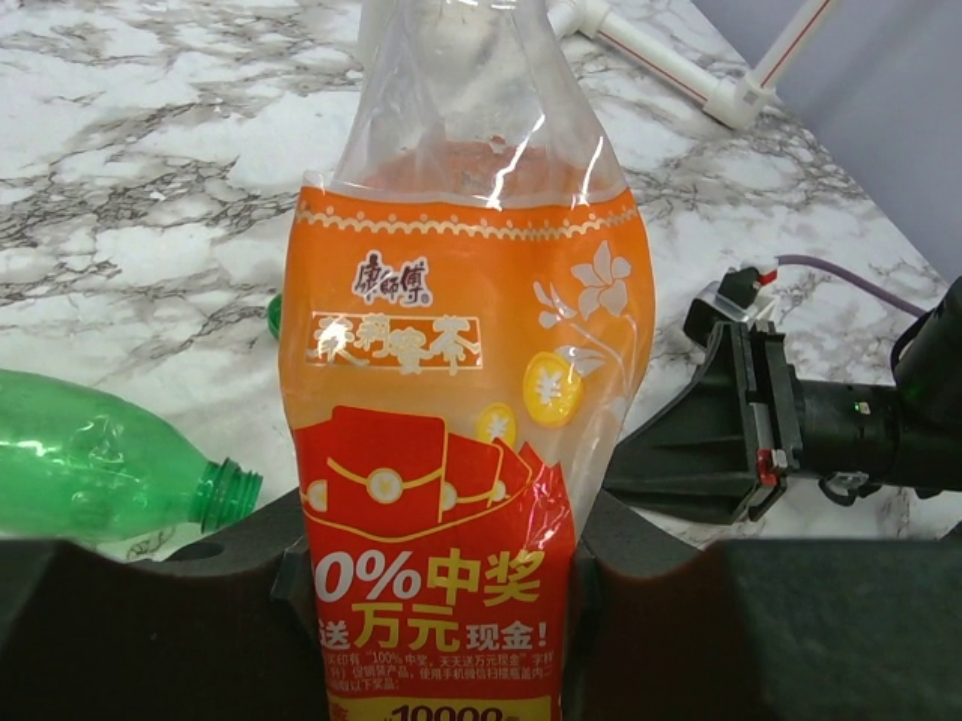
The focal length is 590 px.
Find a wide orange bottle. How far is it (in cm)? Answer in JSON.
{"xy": [469, 292], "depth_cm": 7.6}
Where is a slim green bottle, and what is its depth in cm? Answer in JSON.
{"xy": [95, 472], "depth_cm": 21.4}
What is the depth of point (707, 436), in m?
0.309
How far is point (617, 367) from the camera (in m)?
0.085
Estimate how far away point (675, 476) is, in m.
0.299
